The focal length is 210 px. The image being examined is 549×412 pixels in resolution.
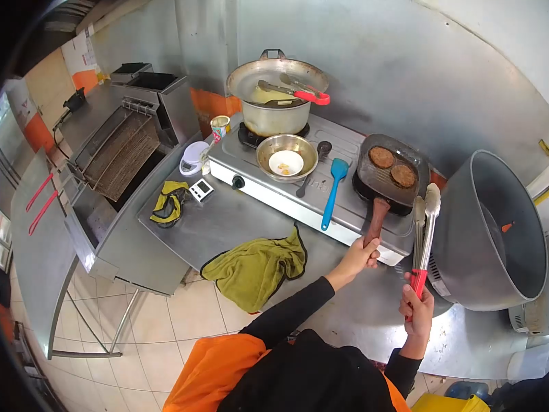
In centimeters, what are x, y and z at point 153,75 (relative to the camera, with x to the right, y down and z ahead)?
(-49.3, -49.7, 60.9)

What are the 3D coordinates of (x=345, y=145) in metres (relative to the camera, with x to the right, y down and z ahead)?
(0.235, -0.205, 0.660)

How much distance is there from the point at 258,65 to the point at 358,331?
0.881 m

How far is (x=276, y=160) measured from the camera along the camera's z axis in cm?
62.4

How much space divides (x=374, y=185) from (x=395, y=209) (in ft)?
0.384

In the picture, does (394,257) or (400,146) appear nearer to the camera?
(394,257)

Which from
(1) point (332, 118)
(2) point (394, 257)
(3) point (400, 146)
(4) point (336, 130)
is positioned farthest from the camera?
(1) point (332, 118)

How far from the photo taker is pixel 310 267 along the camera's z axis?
616mm

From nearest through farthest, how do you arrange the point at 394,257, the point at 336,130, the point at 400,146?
the point at 394,257, the point at 400,146, the point at 336,130

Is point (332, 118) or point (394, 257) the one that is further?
point (332, 118)

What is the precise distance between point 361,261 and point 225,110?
3.101ft

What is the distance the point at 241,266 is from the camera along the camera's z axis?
0.580 metres

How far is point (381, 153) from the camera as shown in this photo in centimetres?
58.3

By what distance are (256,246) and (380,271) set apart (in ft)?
1.289

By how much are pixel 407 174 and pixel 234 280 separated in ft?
1.960

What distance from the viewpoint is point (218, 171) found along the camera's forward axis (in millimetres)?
691

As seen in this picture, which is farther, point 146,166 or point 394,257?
point 146,166

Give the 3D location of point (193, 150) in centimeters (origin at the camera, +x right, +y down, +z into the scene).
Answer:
(-31.6, -21.0, 75.4)

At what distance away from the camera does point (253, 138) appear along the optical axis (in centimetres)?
69.5

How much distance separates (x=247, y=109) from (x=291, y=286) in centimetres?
52.4

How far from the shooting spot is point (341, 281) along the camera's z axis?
37.5cm

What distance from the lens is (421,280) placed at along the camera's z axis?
1.053 feet

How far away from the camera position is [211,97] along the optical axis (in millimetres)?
939
